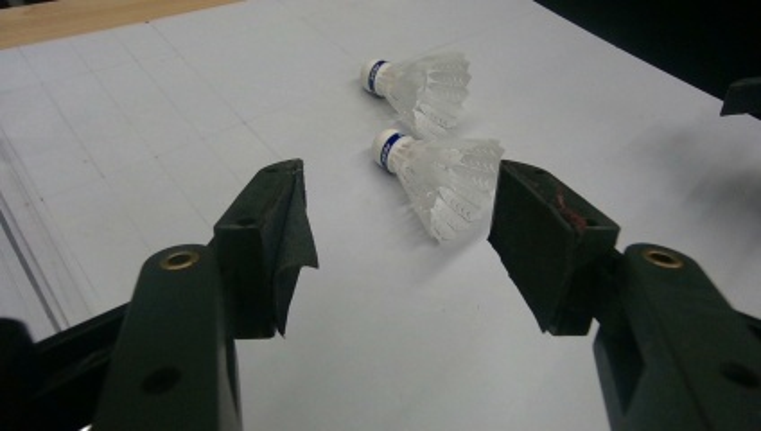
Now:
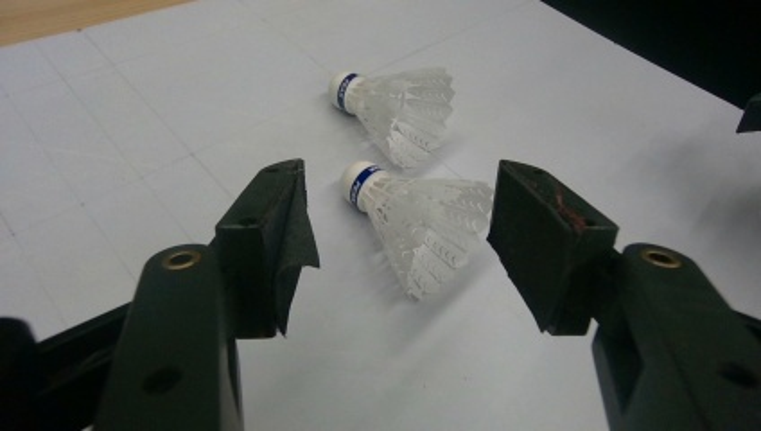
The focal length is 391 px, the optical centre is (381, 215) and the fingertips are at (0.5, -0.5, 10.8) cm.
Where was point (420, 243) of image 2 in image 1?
[440, 200]
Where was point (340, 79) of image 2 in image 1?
[371, 65]
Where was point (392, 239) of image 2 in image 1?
[415, 195]
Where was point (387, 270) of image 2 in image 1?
[413, 219]
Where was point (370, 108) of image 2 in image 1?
[397, 91]
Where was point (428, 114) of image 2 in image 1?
[447, 96]
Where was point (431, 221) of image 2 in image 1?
[449, 182]
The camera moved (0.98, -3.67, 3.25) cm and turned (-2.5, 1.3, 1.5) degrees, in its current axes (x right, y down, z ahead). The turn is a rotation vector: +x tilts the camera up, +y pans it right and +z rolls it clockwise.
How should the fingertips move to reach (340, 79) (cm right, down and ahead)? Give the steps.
In image 1: (371, 65)
Lens distortion: small
Corrected for the turn = (371, 65) rotated by (2.5, -1.3, -1.5) degrees = (358, 45)
Parallax in y = 45 - 79 = -34 px
Pixels from centre = 45 - 215 = -170 px
Depth = (focal length * move down - pixels from centre * move ahead) / parallax = (391 * (-3.67) - (-170) * 3.25) / (-34) = (-1434.97 - (-552.5)) / (-34) = -882.47 / (-34) = 26.0 cm
Right of the camera = (x - centre x) * depth / focal length = (340 - 381) * 26.0 / 391 = -2.7 cm
Down from the camera = (y - centre y) * depth / focal length = (79 - 215) * 26.0 / 391 = -9.0 cm
Offset = (right, down, depth) - fingertips = (-2.7, -9.0, 26.0) - (0.5, -0.5, 10.8) = (-3.2, -8.5, 15.2) cm
If I closed now, would that point be between the fingertips? no
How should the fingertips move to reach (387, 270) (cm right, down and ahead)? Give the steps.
In image 1: (413, 219)
Lens distortion: small
Corrected for the turn = (413, 219) rotated by (2.5, -1.3, -1.5) degrees = (404, 201)
Parallax in y = 201 - 270 = -69 px
Pixels from centre = 201 - 215 = -14 px
Depth = (focal length * move down - pixels from centre * move ahead) / parallax = (391 * (-3.67) - (-14) * 3.25) / (-69) = (-1434.97 - (-45.5)) / (-69) = -1389.47 / (-69) = 20.1 cm
Right of the camera = (x - centre x) * depth / focal length = (387 - 381) * 20.1 / 391 = 0.3 cm
Down from the camera = (y - centre y) * depth / focal length = (270 - 215) * 20.1 / 391 = 2.8 cm
Offset = (right, down, depth) - fingertips = (0.3, 2.8, 20.1) - (0.5, -0.5, 10.8) = (-0.2, 3.3, 9.3) cm
If I closed now, would that point be between the fingertips? no
